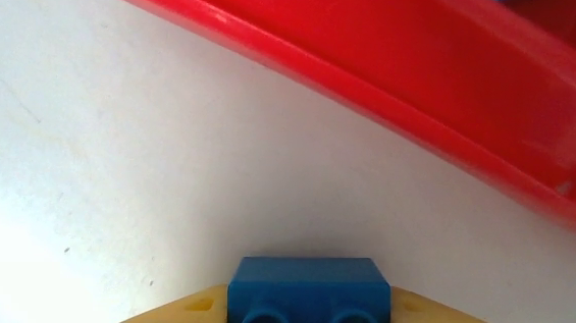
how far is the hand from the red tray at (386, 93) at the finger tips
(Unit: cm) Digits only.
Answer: 5.4
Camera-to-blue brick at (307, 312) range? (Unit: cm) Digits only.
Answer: 7.5
